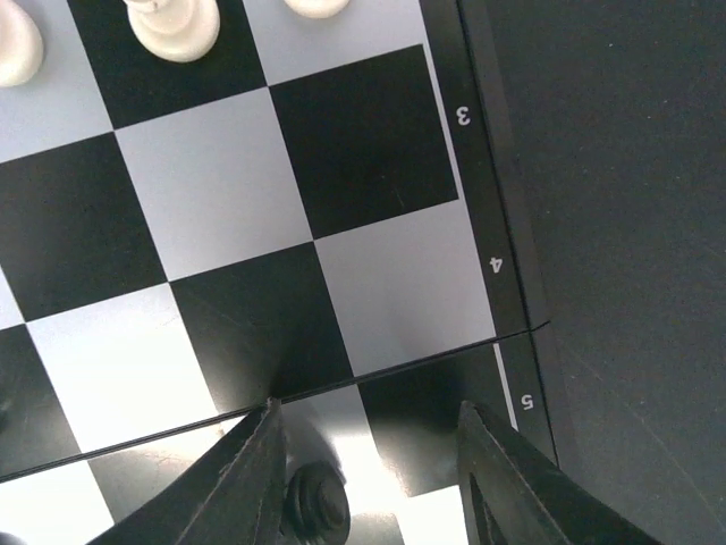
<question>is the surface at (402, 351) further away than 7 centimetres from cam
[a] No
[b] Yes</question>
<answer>b</answer>
